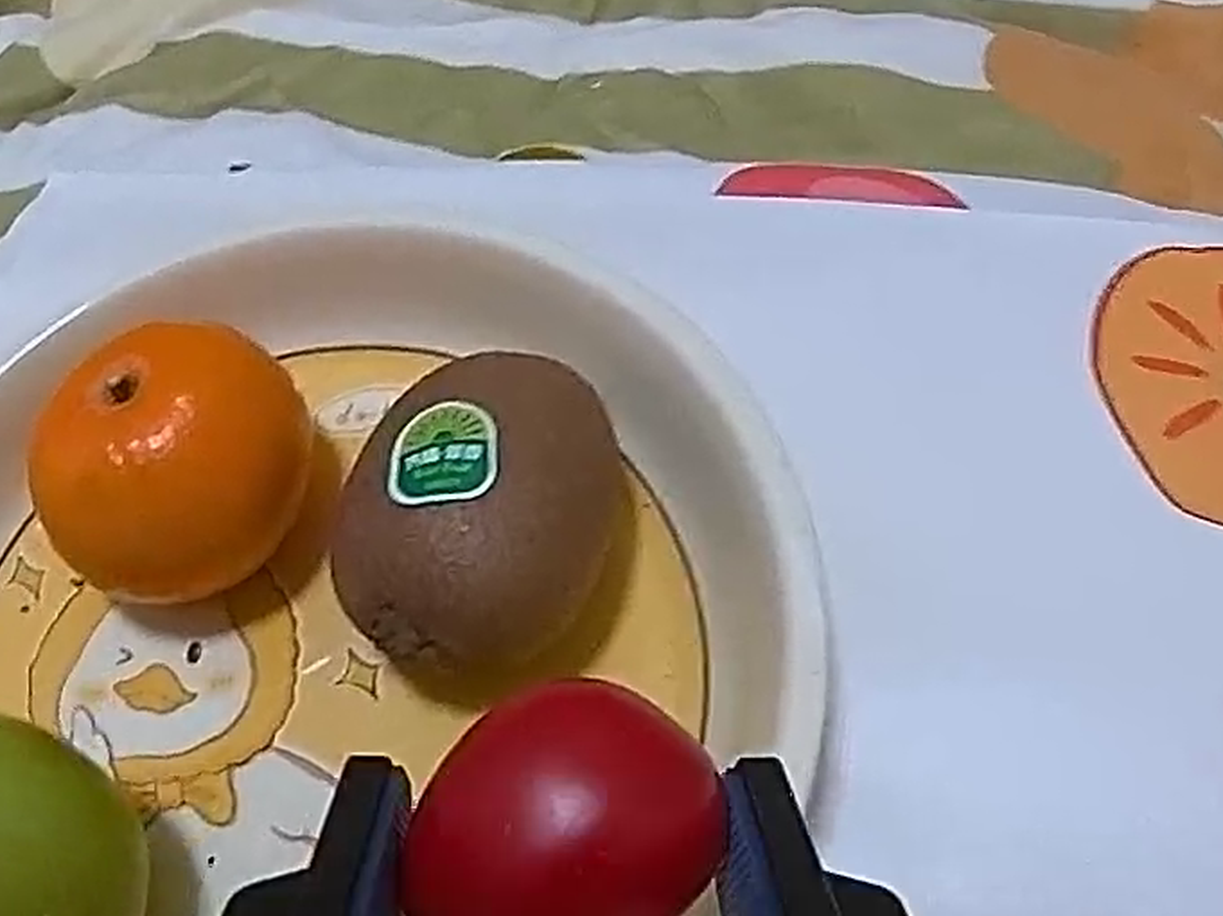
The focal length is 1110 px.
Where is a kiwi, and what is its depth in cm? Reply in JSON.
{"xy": [483, 503], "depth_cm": 17.6}
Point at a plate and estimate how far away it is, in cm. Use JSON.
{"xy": [225, 713], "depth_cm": 20.6}
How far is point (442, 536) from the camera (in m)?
0.175
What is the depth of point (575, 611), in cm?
18.6
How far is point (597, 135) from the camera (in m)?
0.566
